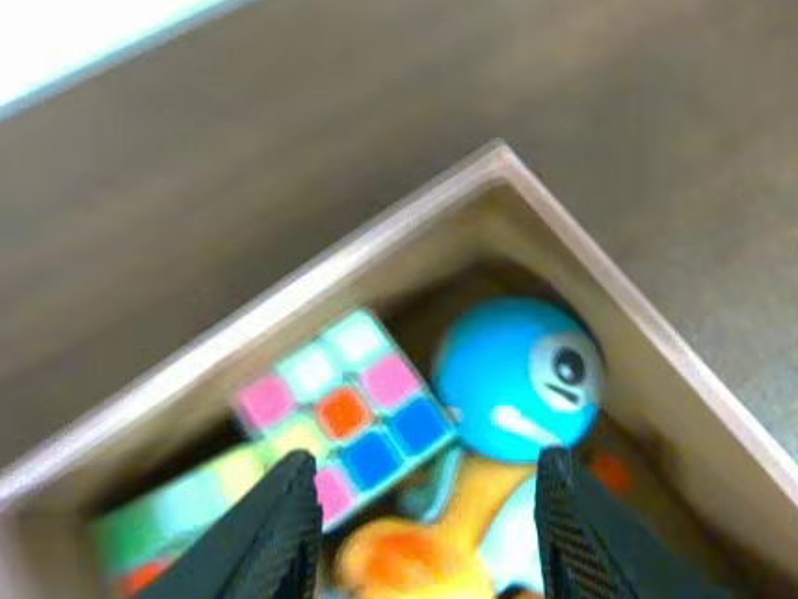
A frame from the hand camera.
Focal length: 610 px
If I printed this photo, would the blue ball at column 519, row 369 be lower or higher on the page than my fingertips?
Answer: Higher.
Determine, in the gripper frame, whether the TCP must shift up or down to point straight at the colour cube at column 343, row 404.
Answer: Down.
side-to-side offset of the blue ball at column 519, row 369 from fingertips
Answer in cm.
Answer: Right by 2.9 cm.
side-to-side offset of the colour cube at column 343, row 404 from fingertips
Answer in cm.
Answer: Left by 3.0 cm.
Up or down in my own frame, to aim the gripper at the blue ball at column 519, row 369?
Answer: Down.
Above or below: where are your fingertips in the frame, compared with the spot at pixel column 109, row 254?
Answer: Below.
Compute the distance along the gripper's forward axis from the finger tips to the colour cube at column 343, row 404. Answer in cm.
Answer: 9.5 cm.
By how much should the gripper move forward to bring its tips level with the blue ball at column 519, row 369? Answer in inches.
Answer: 3.6 in.
